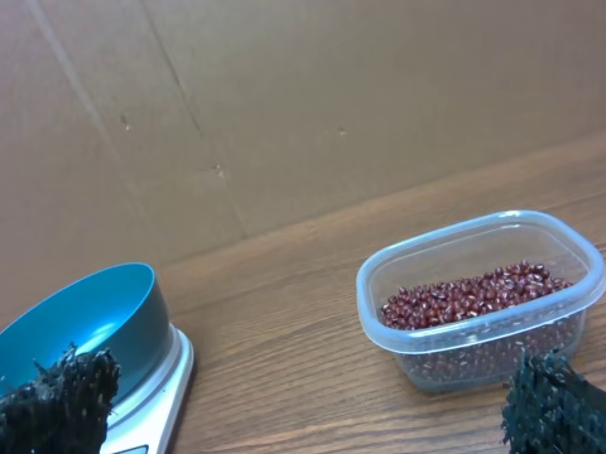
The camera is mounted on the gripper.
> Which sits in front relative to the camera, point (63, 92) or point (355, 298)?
point (355, 298)
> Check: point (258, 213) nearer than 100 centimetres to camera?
Yes.
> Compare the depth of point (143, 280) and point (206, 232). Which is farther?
point (206, 232)
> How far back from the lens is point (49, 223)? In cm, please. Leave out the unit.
66.8
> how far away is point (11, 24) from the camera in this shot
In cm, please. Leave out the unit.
55.2
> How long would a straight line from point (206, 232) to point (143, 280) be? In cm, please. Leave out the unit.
24.4
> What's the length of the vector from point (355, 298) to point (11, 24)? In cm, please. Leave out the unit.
57.3
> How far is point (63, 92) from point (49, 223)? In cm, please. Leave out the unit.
21.4
